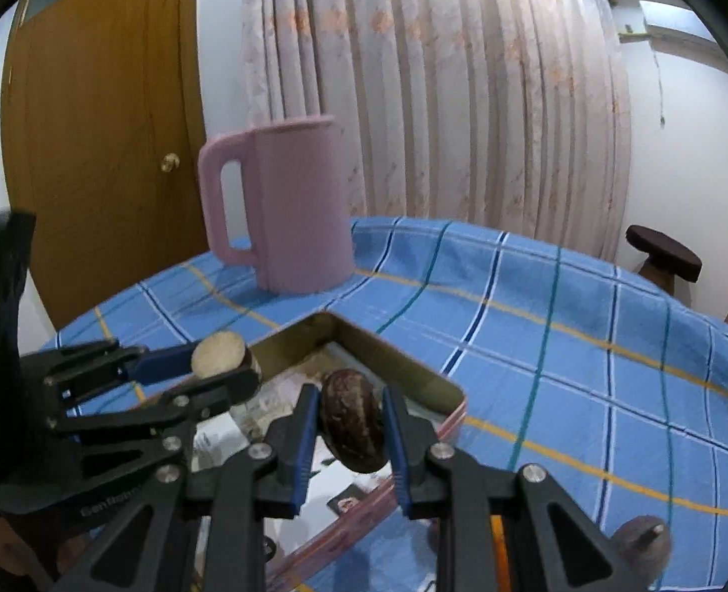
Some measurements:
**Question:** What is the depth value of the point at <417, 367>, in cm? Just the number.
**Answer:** 20.1

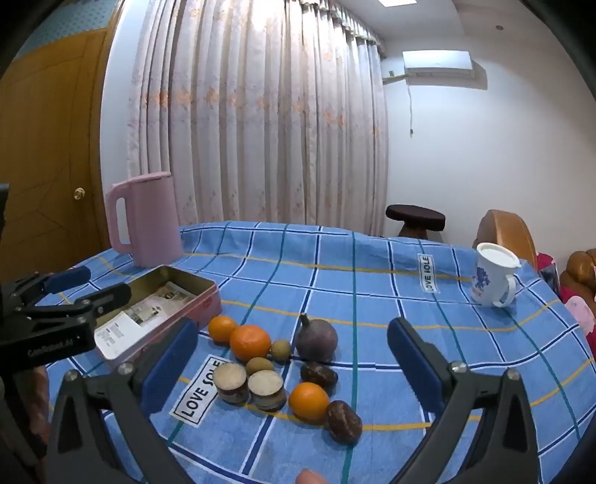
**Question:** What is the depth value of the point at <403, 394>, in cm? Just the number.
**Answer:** 18.3

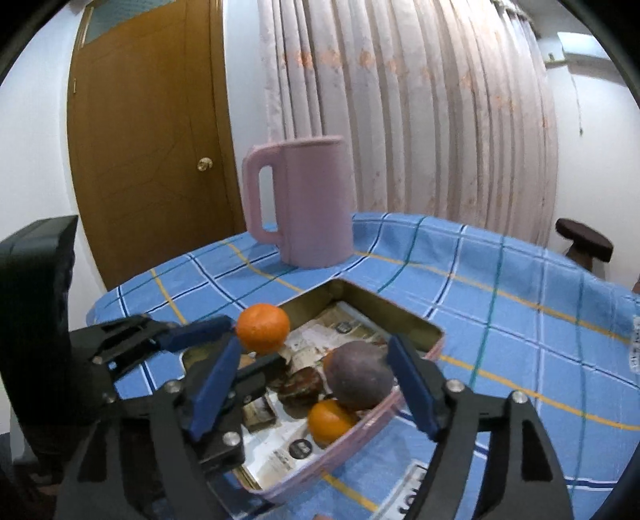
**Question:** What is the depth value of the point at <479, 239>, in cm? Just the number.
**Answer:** 32.8

